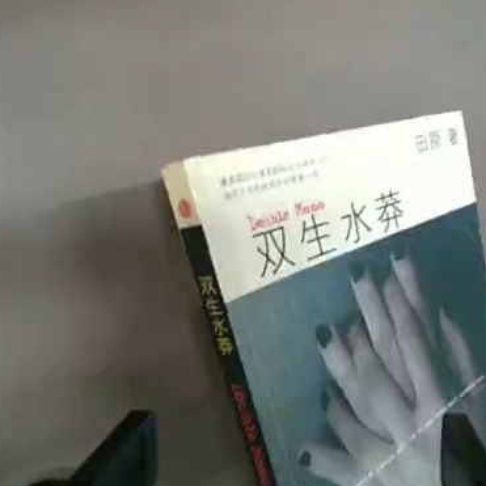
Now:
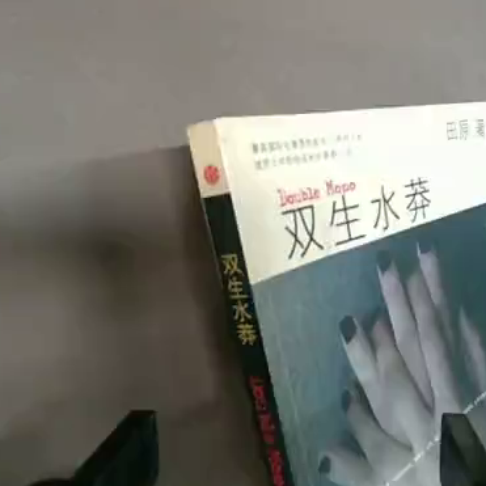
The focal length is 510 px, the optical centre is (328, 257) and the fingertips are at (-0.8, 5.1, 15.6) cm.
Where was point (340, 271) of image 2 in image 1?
[313, 283]
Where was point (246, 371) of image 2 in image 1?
[227, 377]
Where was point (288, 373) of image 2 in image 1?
[266, 379]
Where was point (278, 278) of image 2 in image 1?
[251, 295]
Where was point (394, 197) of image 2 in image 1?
[365, 210]
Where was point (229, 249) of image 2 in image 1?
[204, 272]
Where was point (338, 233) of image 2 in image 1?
[309, 249]
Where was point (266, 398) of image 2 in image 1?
[246, 402]
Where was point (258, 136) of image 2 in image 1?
[226, 170]
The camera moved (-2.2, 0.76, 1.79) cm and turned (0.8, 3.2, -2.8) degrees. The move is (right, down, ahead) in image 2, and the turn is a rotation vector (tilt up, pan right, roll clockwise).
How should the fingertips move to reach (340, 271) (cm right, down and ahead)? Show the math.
Match in image 1: (313, 283)
Lens distortion: small
With the camera's turn undone = (313, 283) rotated by (-0.8, -3.2, 2.8) degrees = (283, 289)
Parallax in x = 283 - 340 = -57 px
Pixels from centre = 283 - 328 = -45 px
Depth = (focal length × move right - pixels from centre × move ahead) / parallax = (510 × (-2.2) - (-45) × 1.79) / (-57) = (-1122 - (-80.55)) / (-57) = -1041.45 / (-57) = 18.3 cm
Right of the camera = (x - centre x) × depth / focal length = (340 - 328) × 18.3 / 510 = 0.4 cm
Down from the camera = (y - centre y) × depth / focal length = (271 - 257) × 18.3 / 510 = 0.5 cm
From the fingertips = (right, down, depth) - fingertips = (0.4, 0.5, 18.3) - (-0.8, 5.1, 15.6) = (1.2, -4.6, 2.7) cm
Between the fingers? no
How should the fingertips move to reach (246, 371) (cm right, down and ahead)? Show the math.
Match in image 1: (227, 377)
Lens distortion: small
With the camera's turn undone = (227, 377) rotated by (-0.8, -3.2, 2.8) degrees = (191, 380)
Parallax in x = 191 - 246 = -55 px
Pixels from centre = 191 - 328 = -137 px
Depth = (focal length × move right - pixels from centre × move ahead) / parallax = (510 × (-2.2) - (-137) × 1.79) / (-55) = (-1122 - (-245.23)) / (-55) = -876.77 / (-55) = 15.9 cm
Right of the camera = (x - centre x) × depth / focal length = (246 - 328) × 15.9 / 510 = -2.6 cm
Down from the camera = (y - centre y) × depth / focal length = (371 - 257) × 15.9 / 510 = 3.6 cm
From the fingertips = (right, down, depth) - fingertips = (-2.6, 3.6, 15.9) - (-0.8, 5.1, 15.6) = (-1.8, -1.5, 0.3) cm
Between the fingers? maybe
